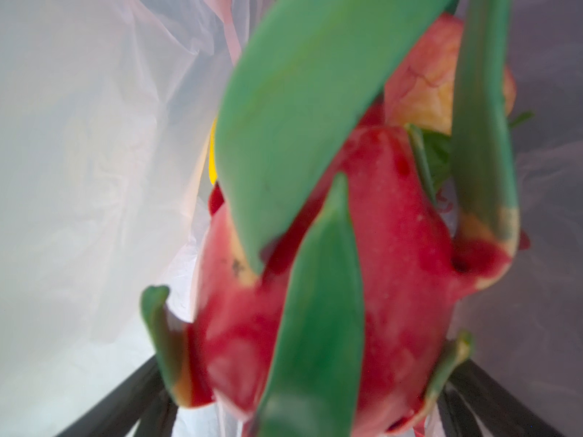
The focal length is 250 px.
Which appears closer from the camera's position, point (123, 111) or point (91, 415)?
point (91, 415)

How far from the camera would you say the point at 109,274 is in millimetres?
327

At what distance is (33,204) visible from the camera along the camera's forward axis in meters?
0.286

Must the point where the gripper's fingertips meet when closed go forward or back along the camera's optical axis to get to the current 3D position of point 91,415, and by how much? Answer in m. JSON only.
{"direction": "back", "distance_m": 0.031}

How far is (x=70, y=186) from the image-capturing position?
29.7 centimetres

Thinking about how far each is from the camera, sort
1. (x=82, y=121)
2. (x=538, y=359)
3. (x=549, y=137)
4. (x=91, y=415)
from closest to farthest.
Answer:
(x=91, y=415) < (x=549, y=137) < (x=538, y=359) < (x=82, y=121)

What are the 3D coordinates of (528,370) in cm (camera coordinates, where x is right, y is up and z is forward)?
(11.6, -6.9, 11.5)

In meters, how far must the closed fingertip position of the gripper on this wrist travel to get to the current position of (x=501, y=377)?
0.114

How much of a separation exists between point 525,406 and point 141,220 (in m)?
0.362

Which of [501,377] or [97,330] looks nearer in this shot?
[501,377]

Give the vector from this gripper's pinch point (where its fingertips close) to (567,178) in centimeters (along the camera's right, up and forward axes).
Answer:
(10.3, 6.3, -0.7)

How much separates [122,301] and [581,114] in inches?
16.71

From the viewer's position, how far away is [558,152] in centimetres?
8.8

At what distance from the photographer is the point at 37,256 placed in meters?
0.298

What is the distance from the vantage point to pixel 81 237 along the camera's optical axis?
1.022 ft

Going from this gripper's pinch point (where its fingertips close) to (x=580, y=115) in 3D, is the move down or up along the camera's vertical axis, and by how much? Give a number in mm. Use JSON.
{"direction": "up", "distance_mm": 83}

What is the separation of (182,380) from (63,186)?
1.087 ft

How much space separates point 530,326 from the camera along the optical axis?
4.35 inches

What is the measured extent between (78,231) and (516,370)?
418mm

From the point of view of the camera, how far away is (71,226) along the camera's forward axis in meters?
0.306

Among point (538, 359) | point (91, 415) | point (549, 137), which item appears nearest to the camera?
point (91, 415)

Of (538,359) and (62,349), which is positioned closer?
(538,359)

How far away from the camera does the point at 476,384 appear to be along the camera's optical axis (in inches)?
2.87

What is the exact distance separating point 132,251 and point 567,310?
0.390 metres

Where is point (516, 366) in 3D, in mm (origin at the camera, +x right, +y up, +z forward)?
(113, -69, 118)

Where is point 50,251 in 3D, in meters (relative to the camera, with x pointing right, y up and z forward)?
(-0.280, -0.035, 0.303)

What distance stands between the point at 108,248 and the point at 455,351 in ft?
1.229
